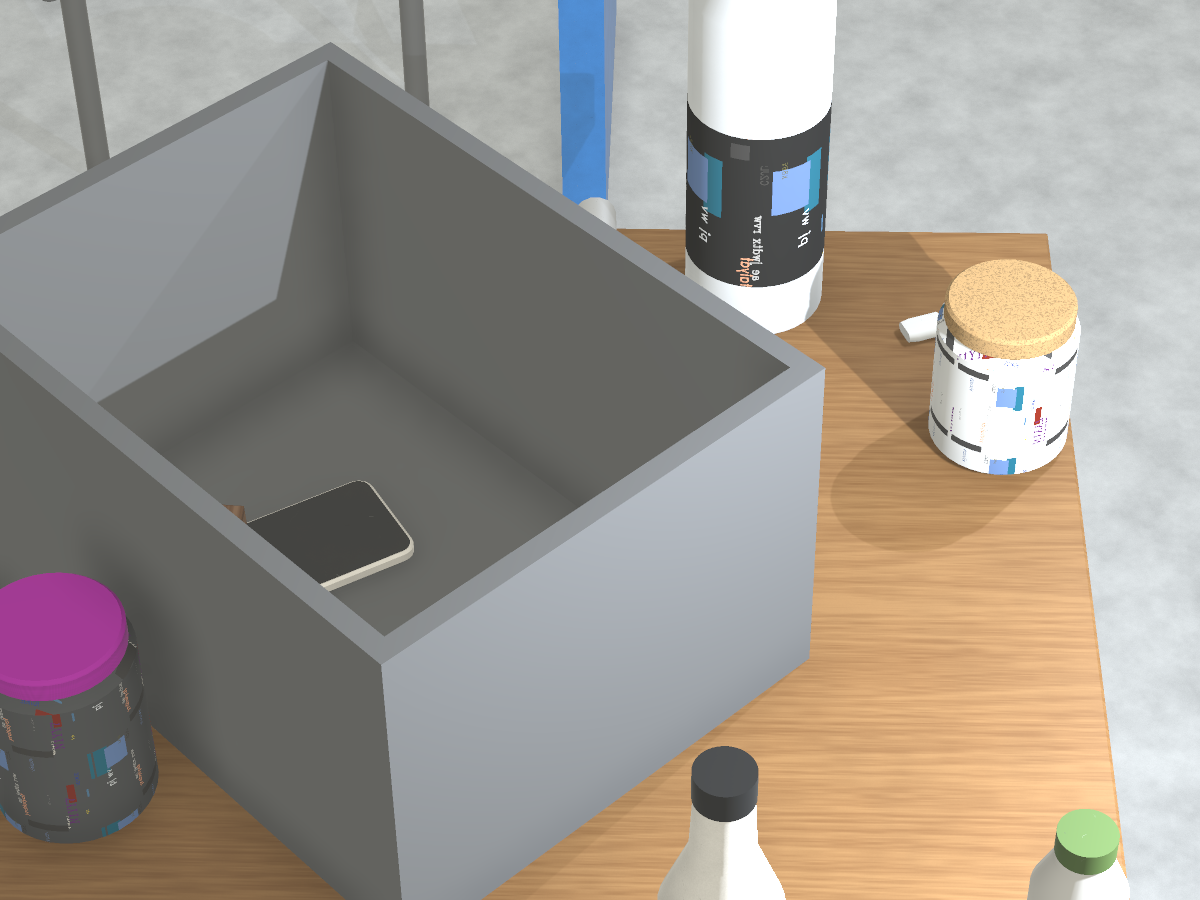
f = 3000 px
Query: How far is the jar near (x=71, y=711) from where the picture was taken, in cm? Roughly is fine. Digits only.
Result: 153
Query: Find the distance between the point at (x=329, y=221) and the camera. In cm, please. Roughly is fine. Digits only.
Result: 182
Query: In terms of depth, which comes first from the camera: the point at (x=1085, y=313) or the point at (x=77, y=564)?
Result: point at (x=77, y=564)
Query: Depth-wise, which is further back, the point at (x=336, y=66) or the point at (x=61, y=180)?
Result: point at (x=61, y=180)
Query: Please verify whether the lens is less than 98 cm from the point at (x=522, y=493).
Result: No
Query: How far off is the point at (x=0, y=198) from whoever took this picture, in cm? Roughly is fine. Digits only.
Result: 345
Query: Could you work out the distance between the point at (x=61, y=180) and the point at (x=77, y=564), in cm? Roughly is fine. Digits only.
Result: 191
